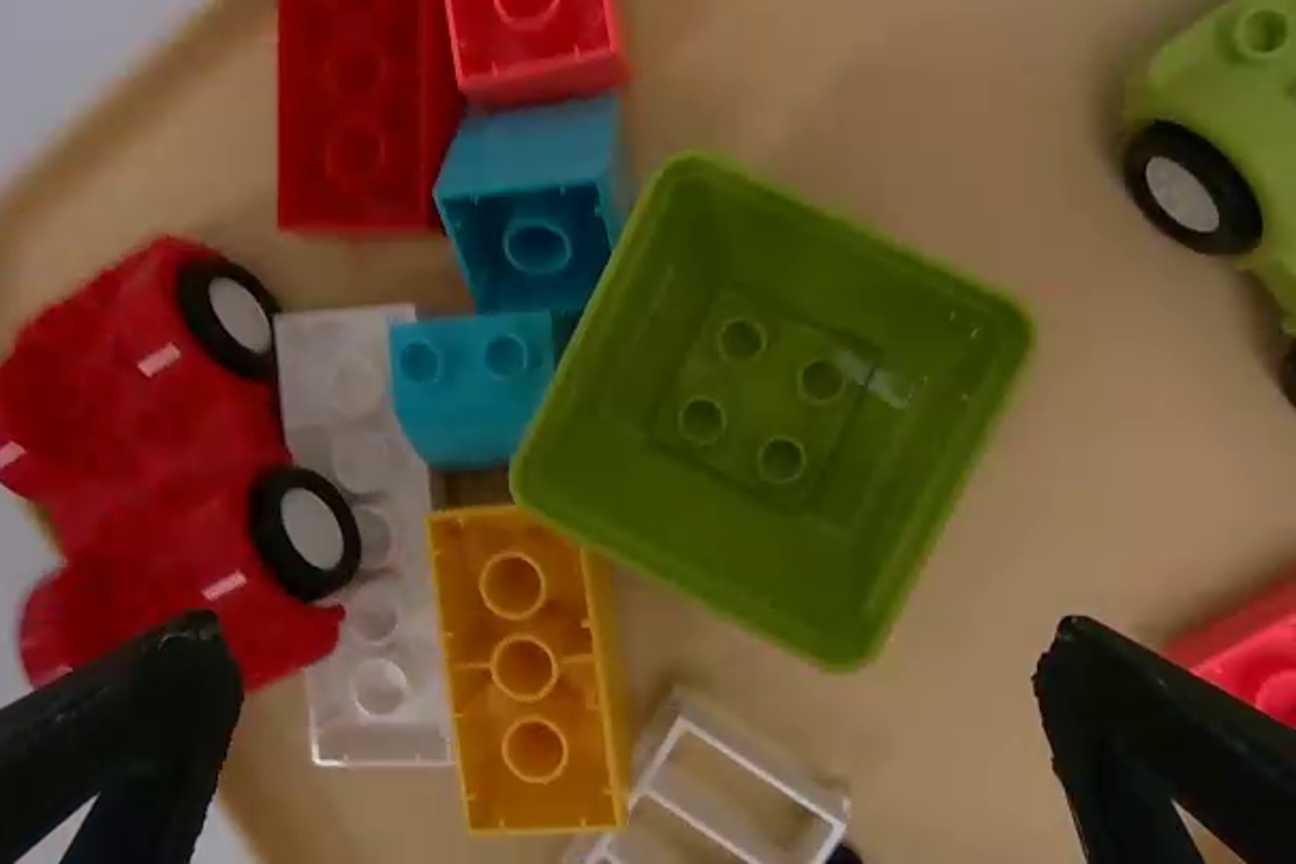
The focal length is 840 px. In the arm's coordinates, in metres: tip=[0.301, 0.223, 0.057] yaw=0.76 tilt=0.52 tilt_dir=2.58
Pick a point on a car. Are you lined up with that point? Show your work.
Car: pixel (1207, 163)
Where the gripper would land: (667, 583)
Gap right in the image ≈ 0.092 m
Gap up in the image ≈ 0.070 m
Image right, in the arm's axes = (cos(yaw), sin(yaw)) = (cos(0.76), sin(0.76)) = (0.725, 0.689)
Image up, in the arm's axes = (-sin(yaw), cos(yaw)) = (-0.689, 0.725)
Move = gap right × image right + gap up × image up = 0.092 × (0.725, 0.689) + 0.070 × (-0.689, 0.725) = (0.018, 0.114) m
Target = tip + move = (0.301, 0.223) + (0.018, 0.114) = (0.319, 0.337) m
Distance to move = √(0.018² + 0.114²) = 0.115 m
Lined up (within 0.02 m)? 0.115 ≥ 0.02, so no
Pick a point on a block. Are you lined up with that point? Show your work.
Block: pixel (775, 398)
Where the gripper would land: (667, 583)
Gap right in the image ≈ 0.018 m
Gap up in the image ≈ 0.029 m
Image right, in the arm's axes = (cos(yaw), sin(yaw)) = (cos(0.76), sin(0.76)) = (0.725, 0.689)
Image up, in the arm's axes = (-sin(yaw), cos(yaw)) = (-0.689, 0.725)
Move = gap right × image right + gap up × image up = 0.018 × (0.725, 0.689) + 0.029 × (-0.689, 0.725) = (-0.007, 0.033) m
Target = tip + move = (0.301, 0.223) + (-0.007, 0.033) = (0.294, 0.256) m
Distance to move = √((-0.007)² + 0.033²) = 0.034 m
Lined up (within 0.02 m)? 0.034 ≥ 0.02, so no
